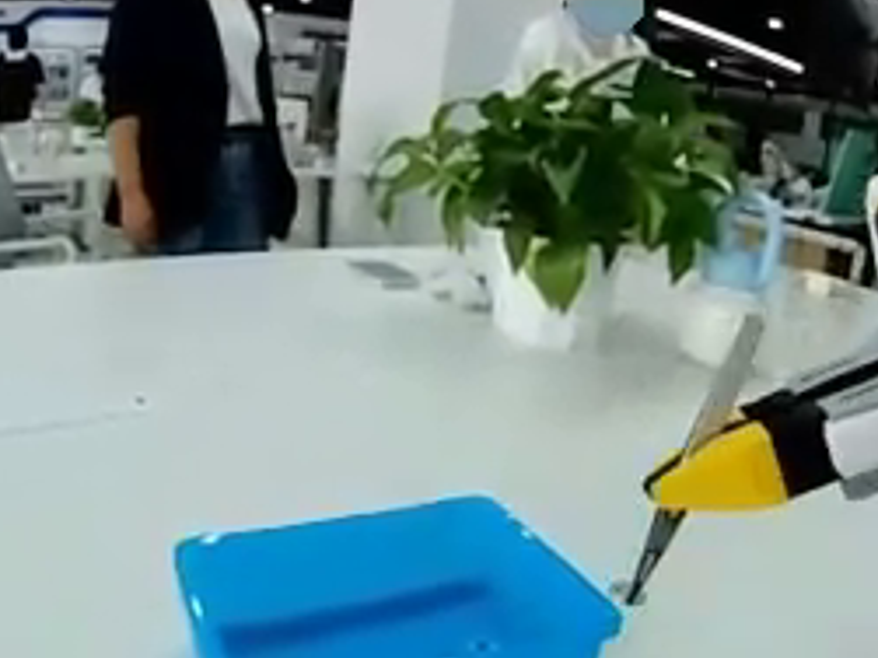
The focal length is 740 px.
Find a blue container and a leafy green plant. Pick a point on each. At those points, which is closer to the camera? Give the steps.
Blue container: pixel (372, 645), depth ≈ 33.4 cm
Leafy green plant: pixel (596, 166), depth ≈ 71.0 cm
Depths: 33.4 < 71.0
Closer: blue container
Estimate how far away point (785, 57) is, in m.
4.532
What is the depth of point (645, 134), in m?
0.725
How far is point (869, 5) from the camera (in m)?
1.605
